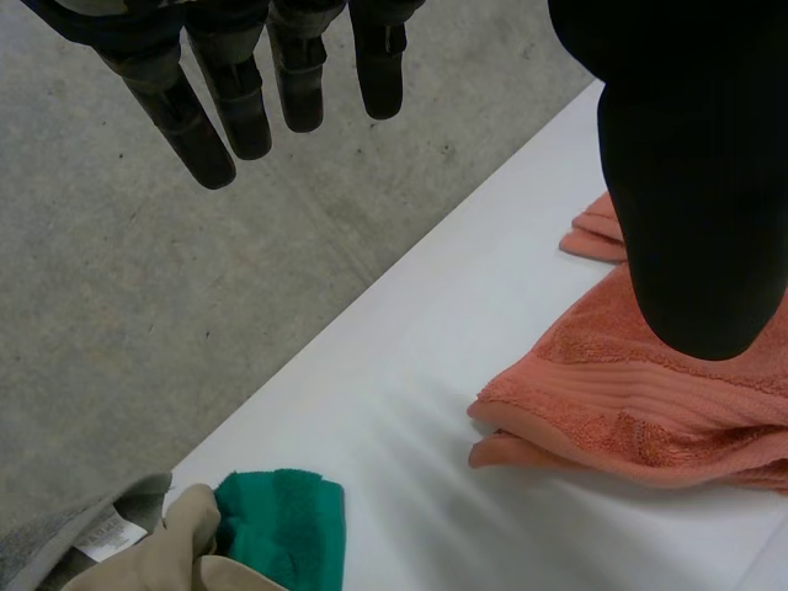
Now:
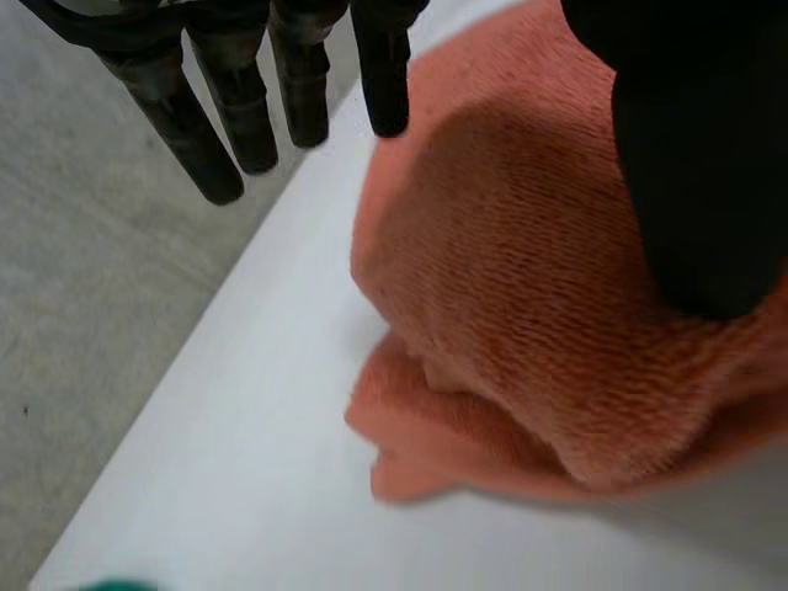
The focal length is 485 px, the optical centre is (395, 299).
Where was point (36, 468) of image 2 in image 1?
[199, 383]
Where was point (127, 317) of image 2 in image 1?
[299, 284]
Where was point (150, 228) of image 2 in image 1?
[338, 219]
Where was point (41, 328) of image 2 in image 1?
[239, 273]
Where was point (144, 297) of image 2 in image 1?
[317, 272]
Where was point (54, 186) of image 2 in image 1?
[284, 169]
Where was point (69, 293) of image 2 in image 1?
[266, 253]
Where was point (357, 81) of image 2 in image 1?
[528, 144]
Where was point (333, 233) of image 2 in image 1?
[506, 257]
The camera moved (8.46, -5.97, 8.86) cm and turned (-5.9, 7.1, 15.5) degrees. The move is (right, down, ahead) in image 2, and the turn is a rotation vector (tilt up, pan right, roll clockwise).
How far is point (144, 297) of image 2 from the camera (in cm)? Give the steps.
In image 1: (317, 272)
Lens distortion: small
Corrected for the turn = (317, 272) rotated by (5.9, -7.1, -15.5) degrees = (242, 252)
Disparity in x = 242 - 144 = 98 px
Pixels from centre = 242 - 395 = -153 px
Depth = (focal length · move right - pixels from centre · move ahead) / disparity = (485 · 8.46 - (-153) · 8.86) / 98 = (4103.1 - (-1355.58)) / 98 = 5458.68 / 98 = 55.7 cm
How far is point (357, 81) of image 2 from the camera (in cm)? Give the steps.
In image 1: (528, 144)
Lens distortion: small
Corrected for the turn = (528, 144) rotated by (5.9, -7.1, -15.5) degrees = (417, 68)
Disparity in x = 417 - 357 = 60 px
Pixels from centre = 417 - 395 = 22 px
Depth = (focal length · move right - pixels from centre · move ahead) / disparity = (485 · 8.46 - 22 · 8.86) / 60 = (4103.1 - 194.92) / 60 = 3908.18 / 60 = 65.1 cm
